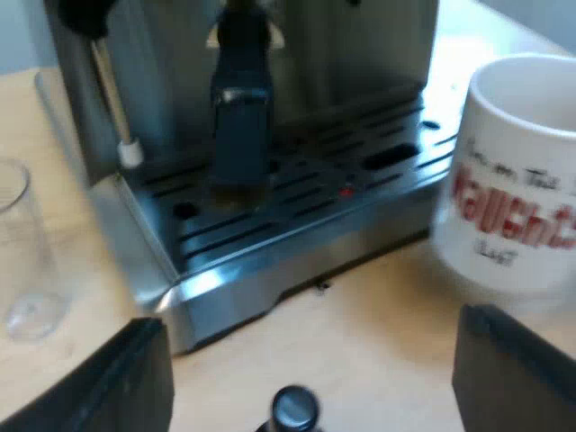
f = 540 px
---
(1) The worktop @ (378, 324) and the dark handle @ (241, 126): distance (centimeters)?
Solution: 22.0
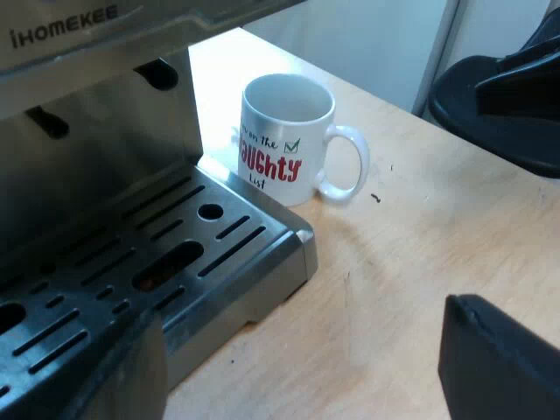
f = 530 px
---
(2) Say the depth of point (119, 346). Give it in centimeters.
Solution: 9.6
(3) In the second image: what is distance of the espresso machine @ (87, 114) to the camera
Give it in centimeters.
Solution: 33.2
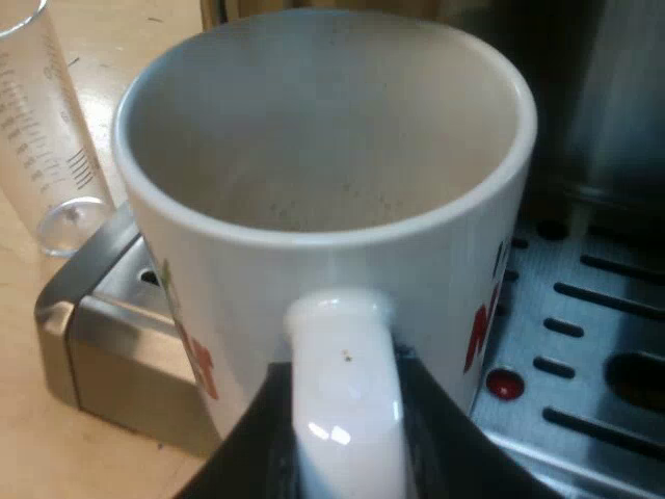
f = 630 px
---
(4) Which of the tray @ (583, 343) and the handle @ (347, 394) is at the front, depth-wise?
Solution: handle
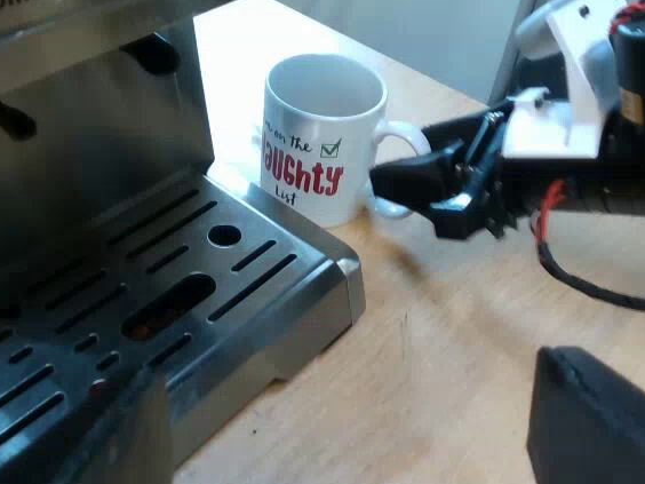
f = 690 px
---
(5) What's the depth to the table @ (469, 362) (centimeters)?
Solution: 41.7
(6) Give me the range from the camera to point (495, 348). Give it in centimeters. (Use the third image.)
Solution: 19.6
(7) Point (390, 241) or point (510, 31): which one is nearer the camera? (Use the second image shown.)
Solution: point (390, 241)
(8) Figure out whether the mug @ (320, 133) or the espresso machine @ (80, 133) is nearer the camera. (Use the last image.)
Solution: espresso machine
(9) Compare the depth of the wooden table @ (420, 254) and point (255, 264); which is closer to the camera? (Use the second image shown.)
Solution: point (255, 264)
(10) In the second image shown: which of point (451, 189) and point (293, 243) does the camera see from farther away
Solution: point (451, 189)
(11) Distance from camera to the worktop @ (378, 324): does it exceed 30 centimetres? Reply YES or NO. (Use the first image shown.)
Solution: YES.
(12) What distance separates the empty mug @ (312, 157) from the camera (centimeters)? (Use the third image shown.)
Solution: 17.0
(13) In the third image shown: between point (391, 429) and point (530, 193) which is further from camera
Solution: point (530, 193)
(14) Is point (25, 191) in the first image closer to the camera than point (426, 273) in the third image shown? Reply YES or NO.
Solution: NO.
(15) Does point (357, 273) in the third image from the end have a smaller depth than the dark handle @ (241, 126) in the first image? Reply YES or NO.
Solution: NO.
